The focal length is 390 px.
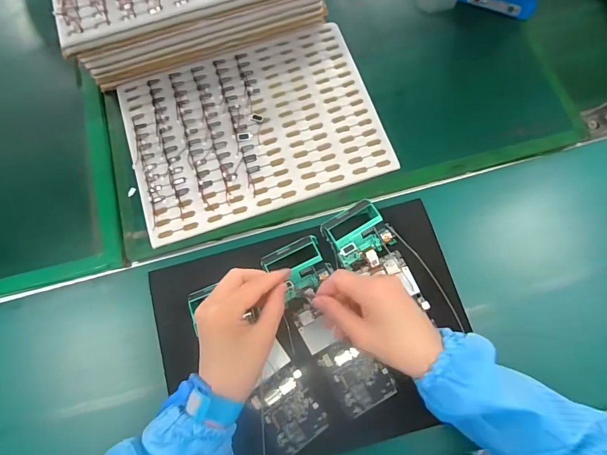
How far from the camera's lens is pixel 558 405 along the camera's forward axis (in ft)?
1.065

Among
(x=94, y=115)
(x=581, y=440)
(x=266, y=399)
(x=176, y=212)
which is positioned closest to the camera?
(x=581, y=440)

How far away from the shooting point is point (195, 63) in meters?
0.542

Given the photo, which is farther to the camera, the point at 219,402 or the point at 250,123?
the point at 250,123

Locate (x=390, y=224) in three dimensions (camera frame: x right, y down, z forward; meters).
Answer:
(0.103, -0.003, 0.463)

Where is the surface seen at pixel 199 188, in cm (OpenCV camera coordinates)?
(-12.9, -4.8, 48.8)

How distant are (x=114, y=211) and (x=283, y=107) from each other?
253mm

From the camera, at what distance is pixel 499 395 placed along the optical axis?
1.061 feet

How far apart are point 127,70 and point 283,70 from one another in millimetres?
205

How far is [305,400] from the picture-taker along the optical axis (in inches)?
16.89

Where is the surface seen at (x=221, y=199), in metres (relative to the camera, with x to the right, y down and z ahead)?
(-0.101, -0.034, 0.483)

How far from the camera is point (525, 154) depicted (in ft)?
1.661

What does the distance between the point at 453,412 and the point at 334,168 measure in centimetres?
29.4

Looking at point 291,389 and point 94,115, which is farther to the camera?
point 94,115

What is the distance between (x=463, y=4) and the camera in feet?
1.851

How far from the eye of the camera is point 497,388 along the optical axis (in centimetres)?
32.6

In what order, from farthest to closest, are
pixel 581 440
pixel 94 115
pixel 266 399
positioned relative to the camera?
1. pixel 94 115
2. pixel 266 399
3. pixel 581 440

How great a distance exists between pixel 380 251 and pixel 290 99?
0.234 meters

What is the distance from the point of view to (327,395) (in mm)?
430

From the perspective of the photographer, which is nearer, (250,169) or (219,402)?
(219,402)

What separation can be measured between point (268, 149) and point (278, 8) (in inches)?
7.41

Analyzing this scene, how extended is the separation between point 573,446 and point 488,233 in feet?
1.329

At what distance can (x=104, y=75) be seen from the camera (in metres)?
0.511
